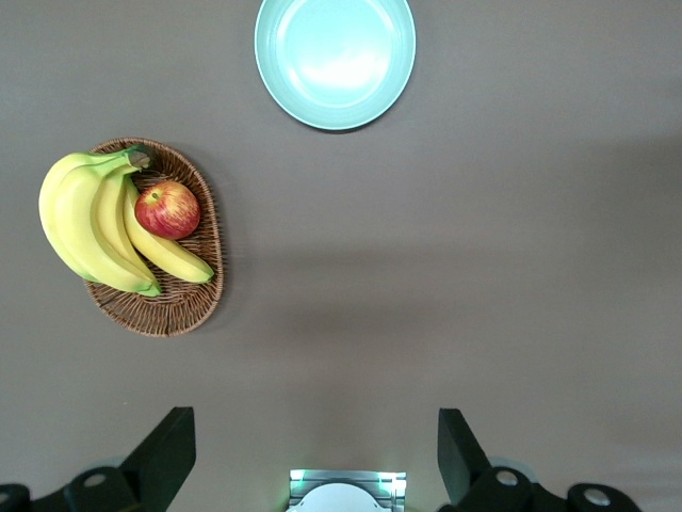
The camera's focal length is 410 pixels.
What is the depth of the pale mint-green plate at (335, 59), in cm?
50.9
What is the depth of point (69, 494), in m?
0.098
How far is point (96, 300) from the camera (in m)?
0.588
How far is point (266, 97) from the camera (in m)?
0.541
